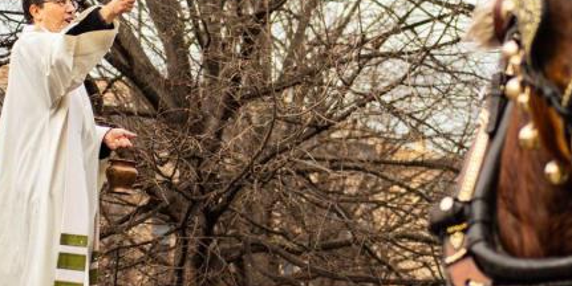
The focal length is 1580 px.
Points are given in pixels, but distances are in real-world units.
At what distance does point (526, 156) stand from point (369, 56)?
372 inches

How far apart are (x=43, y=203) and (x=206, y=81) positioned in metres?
7.30

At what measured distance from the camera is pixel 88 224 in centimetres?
783

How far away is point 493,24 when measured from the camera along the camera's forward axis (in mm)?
5328

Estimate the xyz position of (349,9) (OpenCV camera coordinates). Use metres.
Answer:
(0.65, -1.36, 16.05)

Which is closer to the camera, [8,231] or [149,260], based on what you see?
[8,231]

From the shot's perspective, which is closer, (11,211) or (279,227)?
(11,211)

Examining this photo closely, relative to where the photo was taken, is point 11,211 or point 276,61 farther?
point 276,61

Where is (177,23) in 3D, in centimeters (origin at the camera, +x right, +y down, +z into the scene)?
(-103, -114, 1506)

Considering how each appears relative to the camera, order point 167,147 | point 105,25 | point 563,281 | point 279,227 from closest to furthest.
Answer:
point 563,281 < point 105,25 < point 167,147 < point 279,227

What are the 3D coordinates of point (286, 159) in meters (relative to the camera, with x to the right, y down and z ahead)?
(0.00, 0.15, 14.36)

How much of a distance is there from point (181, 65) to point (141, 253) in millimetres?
2911

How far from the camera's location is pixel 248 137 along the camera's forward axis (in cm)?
1499

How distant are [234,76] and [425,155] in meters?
2.90

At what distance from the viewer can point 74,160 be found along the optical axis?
7.90 meters

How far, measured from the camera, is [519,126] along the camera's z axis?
4.95 meters

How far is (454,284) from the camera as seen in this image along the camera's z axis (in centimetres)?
520

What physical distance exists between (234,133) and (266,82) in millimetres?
951

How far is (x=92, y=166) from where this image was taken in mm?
8113

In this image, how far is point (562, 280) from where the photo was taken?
4.75m

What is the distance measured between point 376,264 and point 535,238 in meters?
12.6

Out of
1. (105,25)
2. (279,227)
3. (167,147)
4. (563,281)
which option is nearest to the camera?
(563,281)

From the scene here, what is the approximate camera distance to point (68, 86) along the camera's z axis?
7762mm
